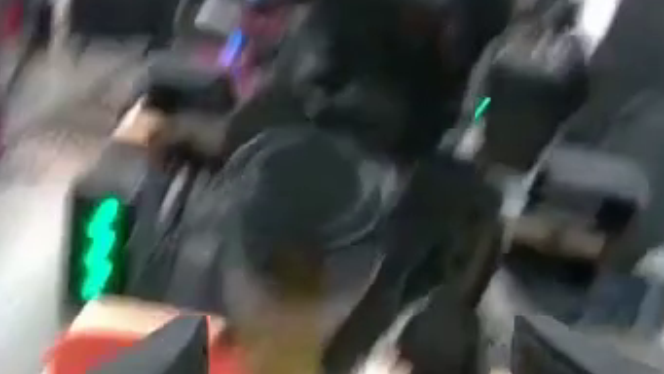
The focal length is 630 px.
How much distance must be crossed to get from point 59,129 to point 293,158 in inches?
157.89

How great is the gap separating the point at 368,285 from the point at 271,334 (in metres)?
0.034

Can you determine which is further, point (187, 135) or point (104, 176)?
point (104, 176)

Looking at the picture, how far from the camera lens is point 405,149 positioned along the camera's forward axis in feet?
0.721

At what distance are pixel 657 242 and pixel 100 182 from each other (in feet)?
6.041

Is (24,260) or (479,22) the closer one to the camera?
(479,22)

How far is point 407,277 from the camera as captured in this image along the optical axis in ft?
0.658

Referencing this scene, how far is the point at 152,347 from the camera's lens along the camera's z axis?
86 millimetres

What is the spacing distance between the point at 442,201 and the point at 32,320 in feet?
7.097

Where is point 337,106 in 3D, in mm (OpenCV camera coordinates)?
(2, -28, 221)

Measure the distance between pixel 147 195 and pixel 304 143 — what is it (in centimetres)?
156.5

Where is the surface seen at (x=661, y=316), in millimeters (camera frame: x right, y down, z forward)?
(994, 393, 1913)

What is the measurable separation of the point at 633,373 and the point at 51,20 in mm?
4484

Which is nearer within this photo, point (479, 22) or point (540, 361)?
point (540, 361)

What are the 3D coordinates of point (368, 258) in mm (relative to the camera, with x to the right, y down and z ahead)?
(12, 23, 200)

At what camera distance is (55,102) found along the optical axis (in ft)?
13.394

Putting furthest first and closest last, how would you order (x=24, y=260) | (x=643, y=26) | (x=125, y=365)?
(x=643, y=26) → (x=24, y=260) → (x=125, y=365)

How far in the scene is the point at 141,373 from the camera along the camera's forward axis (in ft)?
0.254

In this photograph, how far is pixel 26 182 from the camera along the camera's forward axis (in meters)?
3.098

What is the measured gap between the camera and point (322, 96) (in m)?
0.223

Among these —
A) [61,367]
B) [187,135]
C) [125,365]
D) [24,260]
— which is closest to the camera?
[125,365]

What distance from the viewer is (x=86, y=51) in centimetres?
411.3

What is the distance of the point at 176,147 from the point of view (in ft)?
0.855
